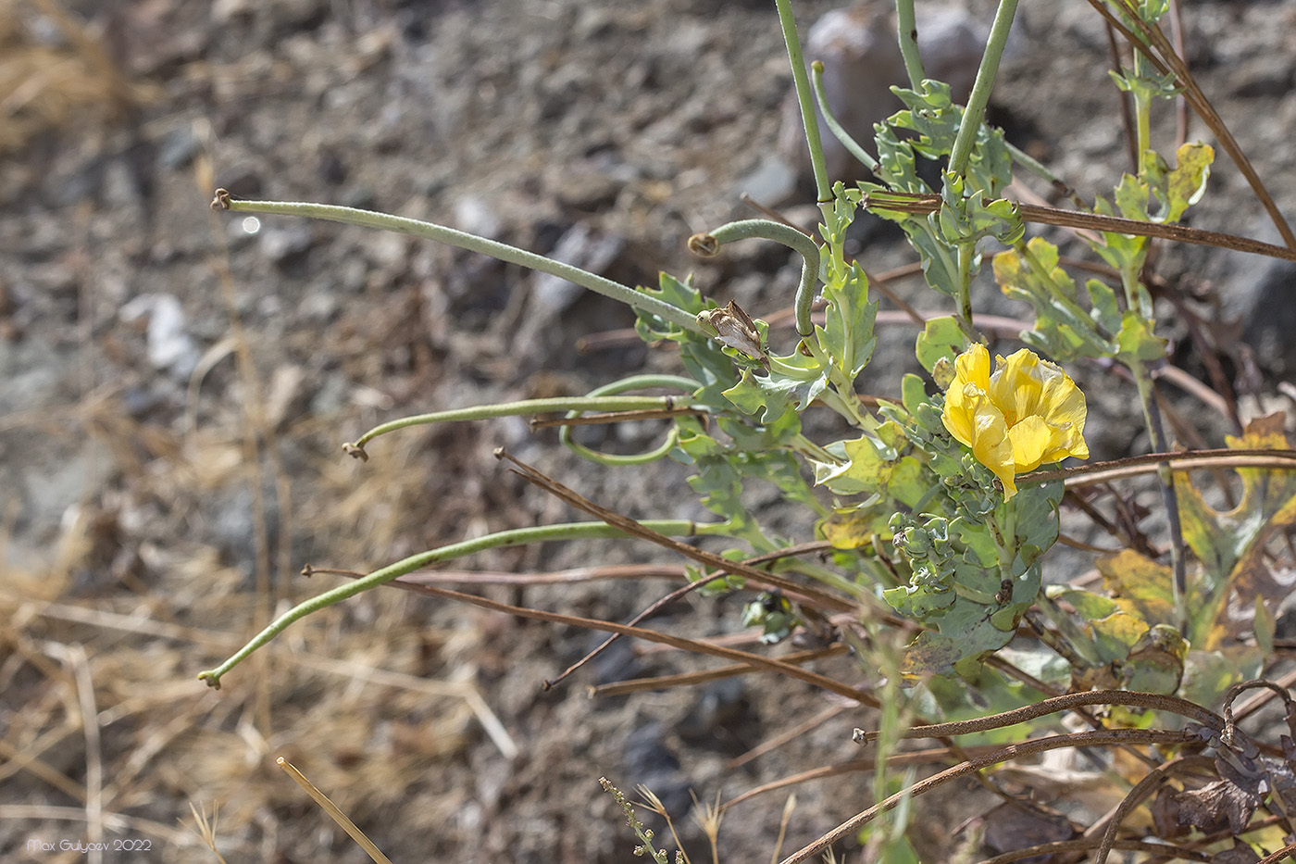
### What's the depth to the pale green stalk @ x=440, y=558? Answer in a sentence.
The estimated depth of the pale green stalk @ x=440, y=558 from the camera is 52.6cm.

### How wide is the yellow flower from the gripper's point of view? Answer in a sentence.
To grasp the yellow flower, the gripper must open about 5.0cm.

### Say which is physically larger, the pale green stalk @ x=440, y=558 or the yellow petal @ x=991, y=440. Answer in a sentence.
Looking at the yellow petal @ x=991, y=440 and the pale green stalk @ x=440, y=558, the one that is larger in reality is the pale green stalk.

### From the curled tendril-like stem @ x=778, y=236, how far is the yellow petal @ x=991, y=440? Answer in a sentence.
The actual distance between the curled tendril-like stem @ x=778, y=236 and the yellow petal @ x=991, y=440 is close to 9.9cm.

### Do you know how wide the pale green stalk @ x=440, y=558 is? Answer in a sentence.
To fit around the pale green stalk @ x=440, y=558, the fingers should spread 0.5cm.

